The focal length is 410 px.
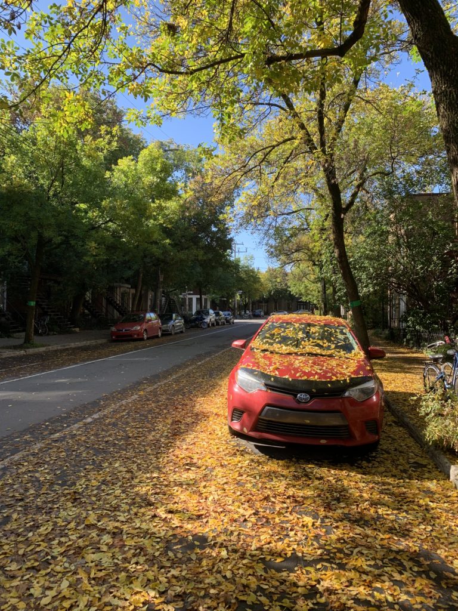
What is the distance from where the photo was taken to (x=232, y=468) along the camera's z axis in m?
4.45

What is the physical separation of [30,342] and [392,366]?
13723 millimetres

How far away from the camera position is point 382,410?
470 centimetres

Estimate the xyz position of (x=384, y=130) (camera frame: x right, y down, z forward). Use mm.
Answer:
(4707, -5283, 12430)

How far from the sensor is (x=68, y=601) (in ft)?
7.95

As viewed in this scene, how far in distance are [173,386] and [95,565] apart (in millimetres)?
6374

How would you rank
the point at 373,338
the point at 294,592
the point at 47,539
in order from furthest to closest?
the point at 373,338, the point at 47,539, the point at 294,592

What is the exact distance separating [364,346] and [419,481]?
24.5ft

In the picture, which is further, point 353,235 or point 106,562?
point 353,235

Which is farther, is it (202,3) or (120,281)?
(120,281)

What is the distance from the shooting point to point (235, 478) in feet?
13.8

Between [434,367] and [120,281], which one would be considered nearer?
[434,367]

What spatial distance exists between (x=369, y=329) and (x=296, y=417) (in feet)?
76.2

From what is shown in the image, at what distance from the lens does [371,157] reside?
12945 mm

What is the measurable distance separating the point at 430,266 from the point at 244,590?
41.9ft

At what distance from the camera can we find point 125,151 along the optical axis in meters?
30.2

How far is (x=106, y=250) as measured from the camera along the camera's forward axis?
1956 cm

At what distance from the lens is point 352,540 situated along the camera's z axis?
10.2ft

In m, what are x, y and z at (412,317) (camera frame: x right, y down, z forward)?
(6.44, 0.41, 14.45)

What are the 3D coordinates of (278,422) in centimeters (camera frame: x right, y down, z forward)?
(54, 128, 450)

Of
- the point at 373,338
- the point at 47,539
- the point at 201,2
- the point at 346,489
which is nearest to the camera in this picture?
the point at 47,539

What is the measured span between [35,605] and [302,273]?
141 ft

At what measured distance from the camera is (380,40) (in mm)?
8312
